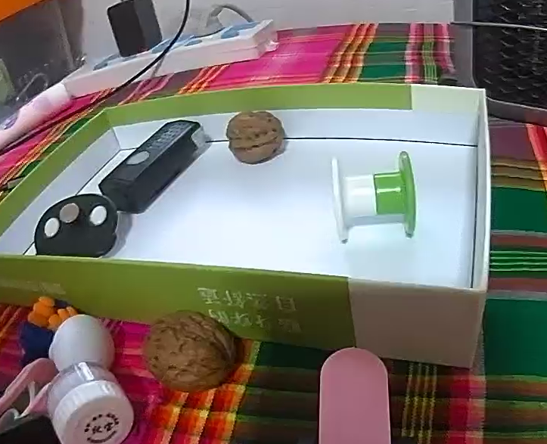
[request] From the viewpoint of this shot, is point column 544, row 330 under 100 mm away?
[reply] No.
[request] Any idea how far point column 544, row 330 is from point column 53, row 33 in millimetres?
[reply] ~709 mm.
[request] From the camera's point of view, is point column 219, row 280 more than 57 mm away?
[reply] Yes.
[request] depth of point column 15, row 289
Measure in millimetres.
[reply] ~196 mm.
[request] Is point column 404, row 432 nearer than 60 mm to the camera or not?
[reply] No.
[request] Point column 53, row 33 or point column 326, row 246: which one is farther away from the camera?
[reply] Point column 53, row 33.
